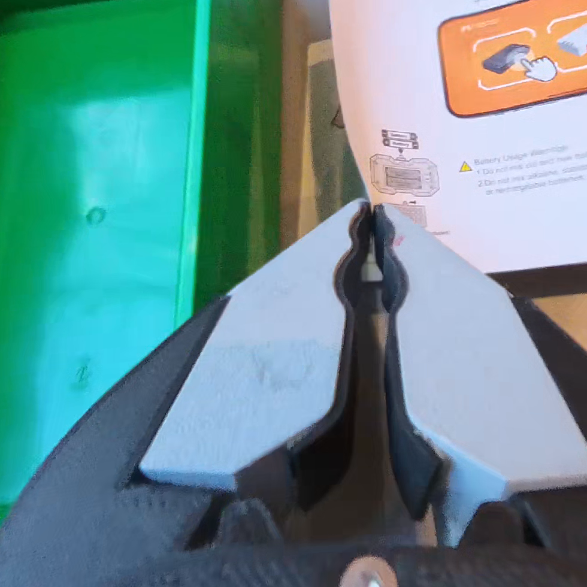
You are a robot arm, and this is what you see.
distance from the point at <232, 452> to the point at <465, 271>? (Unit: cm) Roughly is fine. 6 centimetres
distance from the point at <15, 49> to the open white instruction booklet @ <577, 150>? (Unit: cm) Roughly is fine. 31 centimetres
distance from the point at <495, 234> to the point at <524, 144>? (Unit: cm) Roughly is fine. 4 centimetres
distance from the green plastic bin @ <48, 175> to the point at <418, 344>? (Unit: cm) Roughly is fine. 25 centimetres
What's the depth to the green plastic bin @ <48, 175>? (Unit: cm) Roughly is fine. 28 centimetres
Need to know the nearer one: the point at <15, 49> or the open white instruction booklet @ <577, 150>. the open white instruction booklet @ <577, 150>
